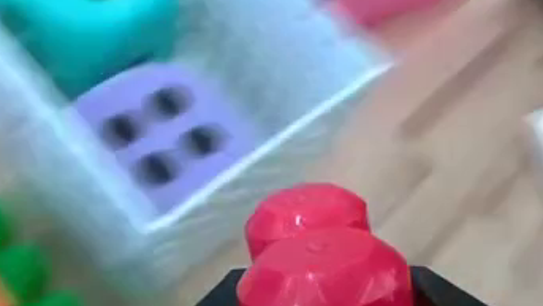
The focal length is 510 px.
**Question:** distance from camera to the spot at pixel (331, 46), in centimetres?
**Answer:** 26.7 cm.

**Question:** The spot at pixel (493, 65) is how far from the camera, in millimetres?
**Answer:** 469 mm.

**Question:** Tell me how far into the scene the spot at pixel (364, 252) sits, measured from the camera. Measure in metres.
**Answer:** 0.077 m.

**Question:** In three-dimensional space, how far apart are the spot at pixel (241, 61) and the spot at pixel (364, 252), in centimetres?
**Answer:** 26.5 cm.

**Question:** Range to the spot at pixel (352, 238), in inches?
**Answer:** 3.2 in.

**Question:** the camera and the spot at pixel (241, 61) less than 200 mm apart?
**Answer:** Nope.

